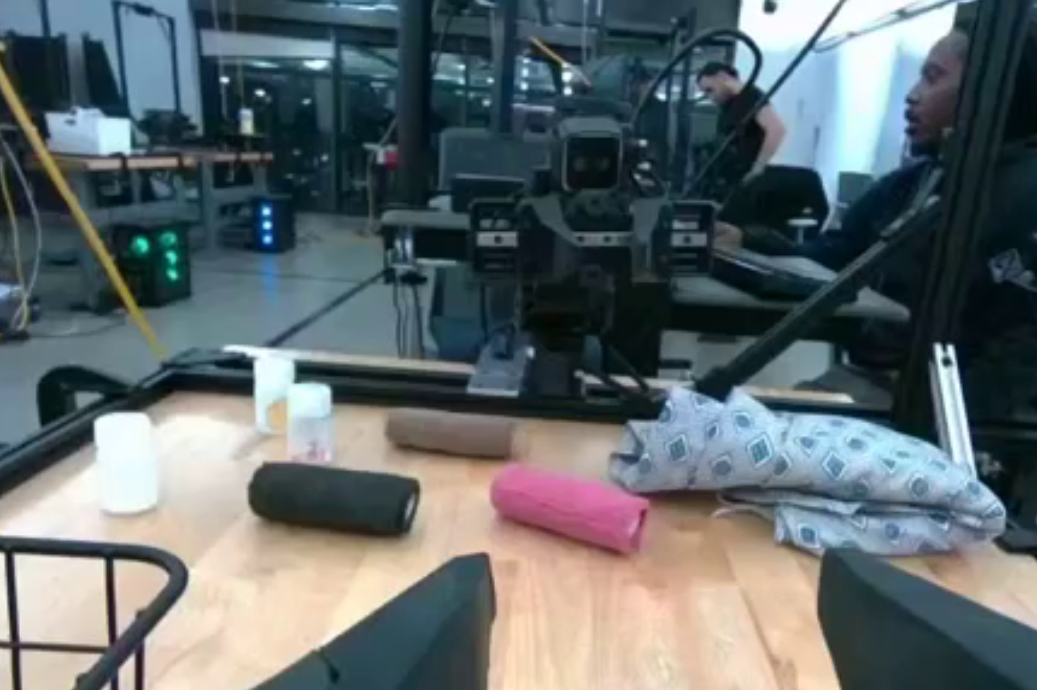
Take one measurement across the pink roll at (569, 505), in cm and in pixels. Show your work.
Physical size ~ 10.8 cm
Opposite edges: (492, 482), (642, 528)
Apparent size = sqrt((642 - 492)**2 + (528 - 482)**2) = 157 px
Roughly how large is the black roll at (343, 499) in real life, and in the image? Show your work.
Physical size ~ 10.9 cm
Opposite edges: (249, 489), (416, 508)
Apparent size = sqrt((416 - 249)**2 + (508 - 489)**2) = 168 px
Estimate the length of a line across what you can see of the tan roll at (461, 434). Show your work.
Physical size ~ 10.5 cm
Opposite edges: (386, 427), (511, 439)
Apparent size = sqrt((511 - 386)**2 + (439 - 427)**2) = 126 px
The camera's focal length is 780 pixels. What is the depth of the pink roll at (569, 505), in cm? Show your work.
Depth = focal length * physical size / apparent size = 780 * 10.8 / 157 = 53.7 cm
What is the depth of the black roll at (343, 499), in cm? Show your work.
Depth = focal length * physical size / apparent size = 780 * 10.9 / 168 = 50.6 cm
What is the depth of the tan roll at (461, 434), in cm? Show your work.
Depth = focal length * physical size / apparent size = 780 * 10.5 / 126 = 65.0 cm
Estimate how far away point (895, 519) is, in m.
0.540
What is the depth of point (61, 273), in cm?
418.0
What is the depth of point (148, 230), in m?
4.047
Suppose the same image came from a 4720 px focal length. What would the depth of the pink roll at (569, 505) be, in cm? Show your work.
Depth = focal length * physical size / apparent size = 4720 * 10.8 / 157 = 324.7 cm
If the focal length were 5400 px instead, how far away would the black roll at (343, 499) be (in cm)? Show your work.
Depth = focal length * physical size / apparent size = 5400 * 10.9 / 168 = 350.4 cm
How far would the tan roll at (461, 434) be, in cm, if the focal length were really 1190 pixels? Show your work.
Depth = focal length * physical size / apparent size = 1190 * 10.5 / 126 = 99.2 cm
